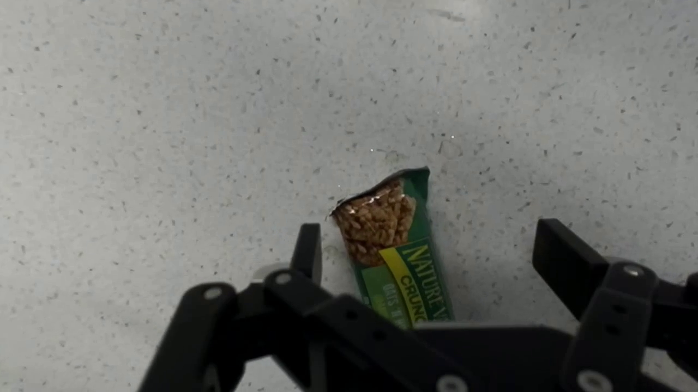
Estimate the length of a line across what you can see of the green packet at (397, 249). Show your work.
Physical size ≈ 4.0 cm
Edge pixels: (351, 257), (433, 244)
Size in pixels = √((433 - 351)² + (257 - 244)²) = 83 px
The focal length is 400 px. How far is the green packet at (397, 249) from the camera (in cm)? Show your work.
Distance = focal length · physical size / size in pixels = 400 · 4.0 / 83 = 19.3 cm
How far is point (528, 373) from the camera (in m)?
0.080
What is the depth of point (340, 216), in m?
0.190
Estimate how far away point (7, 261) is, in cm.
23.5
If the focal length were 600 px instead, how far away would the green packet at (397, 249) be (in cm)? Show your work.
Distance = focal length · physical size / size in pixels = 600 · 4.0 / 83 = 28.9 cm
